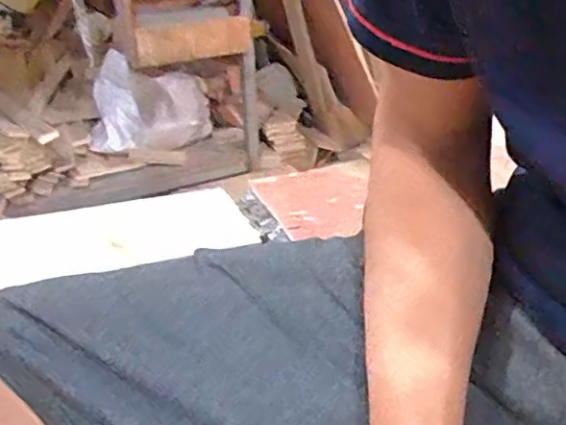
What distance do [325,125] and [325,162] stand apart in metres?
0.10

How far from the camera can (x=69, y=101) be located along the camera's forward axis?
60.60 inches

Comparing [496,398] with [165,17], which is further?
[165,17]

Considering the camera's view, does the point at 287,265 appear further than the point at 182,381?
Yes

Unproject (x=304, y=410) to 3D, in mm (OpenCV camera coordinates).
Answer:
(14, 126, 378)

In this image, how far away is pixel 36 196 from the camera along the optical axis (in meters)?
1.29

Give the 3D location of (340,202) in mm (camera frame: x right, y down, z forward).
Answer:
(72, -13, 740)

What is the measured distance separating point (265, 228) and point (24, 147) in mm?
768

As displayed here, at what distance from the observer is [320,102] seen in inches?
61.96

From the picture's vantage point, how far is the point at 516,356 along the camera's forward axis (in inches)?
13.70

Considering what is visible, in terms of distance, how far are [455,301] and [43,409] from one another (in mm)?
272

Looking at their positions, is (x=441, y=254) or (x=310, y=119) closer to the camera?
(x=441, y=254)

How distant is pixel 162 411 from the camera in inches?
14.75

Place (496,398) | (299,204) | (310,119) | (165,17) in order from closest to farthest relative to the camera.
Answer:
(496,398) < (299,204) < (165,17) < (310,119)

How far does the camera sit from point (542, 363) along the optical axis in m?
0.33

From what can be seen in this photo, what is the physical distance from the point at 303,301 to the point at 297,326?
1.9 centimetres

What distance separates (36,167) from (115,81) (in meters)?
0.25

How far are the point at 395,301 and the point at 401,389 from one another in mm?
55

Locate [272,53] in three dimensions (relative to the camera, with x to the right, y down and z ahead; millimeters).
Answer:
(-31, -479, 1789)

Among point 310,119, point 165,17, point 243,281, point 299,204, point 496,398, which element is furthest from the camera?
point 310,119

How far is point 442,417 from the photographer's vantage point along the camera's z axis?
324 millimetres

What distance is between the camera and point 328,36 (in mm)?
1495

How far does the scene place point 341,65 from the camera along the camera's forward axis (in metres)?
1.56
